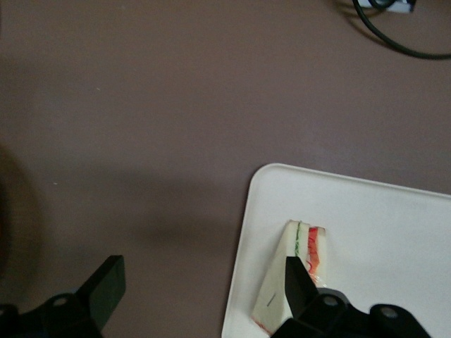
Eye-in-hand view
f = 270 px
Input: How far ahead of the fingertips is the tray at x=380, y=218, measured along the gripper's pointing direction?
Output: Roughly 7.3 inches.
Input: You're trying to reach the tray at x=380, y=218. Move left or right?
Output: Right, no doubt.
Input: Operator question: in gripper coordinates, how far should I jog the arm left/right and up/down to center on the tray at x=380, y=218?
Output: Move the gripper 8.4 inches to the right and 1.5 inches down.
